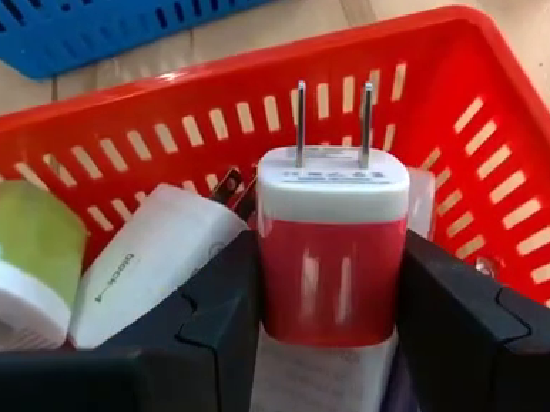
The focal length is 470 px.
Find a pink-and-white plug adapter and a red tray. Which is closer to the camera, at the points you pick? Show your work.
Pink-and-white plug adapter: pixel (331, 188), depth ~ 8.5 cm
Red tray: pixel (460, 143), depth ~ 12.6 cm
Compare the depths: 8.5 < 12.6
Closer: pink-and-white plug adapter
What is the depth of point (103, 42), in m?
0.174
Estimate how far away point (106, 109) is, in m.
0.106
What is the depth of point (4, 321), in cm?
9.7
